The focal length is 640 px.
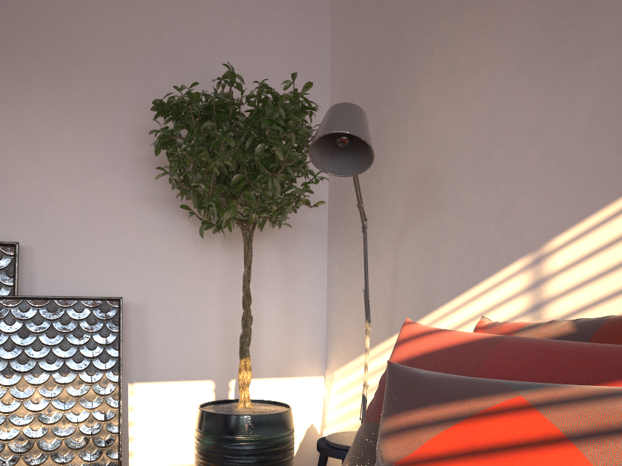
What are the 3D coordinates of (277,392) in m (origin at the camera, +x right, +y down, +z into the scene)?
(-0.17, 0.81, 3.21)

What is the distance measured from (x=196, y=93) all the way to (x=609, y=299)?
1.70 meters

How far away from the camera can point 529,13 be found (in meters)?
2.13

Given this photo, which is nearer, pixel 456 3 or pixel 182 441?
pixel 456 3

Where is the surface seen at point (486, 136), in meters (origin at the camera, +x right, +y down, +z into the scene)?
(0.60, -0.33, 2.28)

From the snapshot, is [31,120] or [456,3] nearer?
[456,3]

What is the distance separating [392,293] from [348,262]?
17.3 inches

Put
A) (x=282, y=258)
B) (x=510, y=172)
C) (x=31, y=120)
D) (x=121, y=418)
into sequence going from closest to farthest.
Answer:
(x=510, y=172) < (x=121, y=418) < (x=31, y=120) < (x=282, y=258)

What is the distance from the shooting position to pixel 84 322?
8.86 feet

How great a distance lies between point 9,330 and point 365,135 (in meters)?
1.70

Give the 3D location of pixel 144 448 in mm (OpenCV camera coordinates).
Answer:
(-778, 1008, 2921)

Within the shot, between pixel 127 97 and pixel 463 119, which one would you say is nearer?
pixel 463 119

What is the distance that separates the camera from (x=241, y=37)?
3.30 m

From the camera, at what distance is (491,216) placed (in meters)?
2.22

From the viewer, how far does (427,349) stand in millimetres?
1527

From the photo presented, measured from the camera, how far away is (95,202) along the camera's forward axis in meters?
2.94

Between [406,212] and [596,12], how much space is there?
41.9 inches

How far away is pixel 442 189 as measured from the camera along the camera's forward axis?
98.1 inches

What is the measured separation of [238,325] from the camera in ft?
10.4

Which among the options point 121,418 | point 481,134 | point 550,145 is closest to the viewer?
point 550,145

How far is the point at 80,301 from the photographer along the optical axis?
272 cm

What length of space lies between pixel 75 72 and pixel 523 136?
198 cm

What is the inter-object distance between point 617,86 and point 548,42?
32 centimetres
